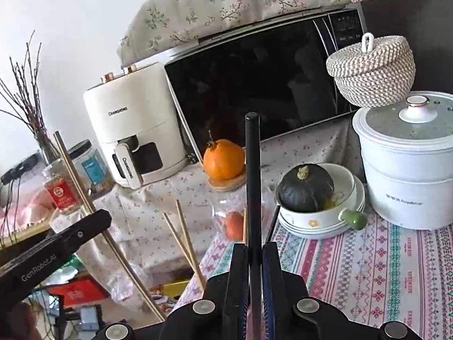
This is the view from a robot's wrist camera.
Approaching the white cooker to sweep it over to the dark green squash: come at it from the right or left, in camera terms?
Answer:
Right.
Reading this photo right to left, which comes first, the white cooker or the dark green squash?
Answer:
The white cooker.
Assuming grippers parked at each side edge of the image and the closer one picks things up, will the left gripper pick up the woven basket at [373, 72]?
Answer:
No.
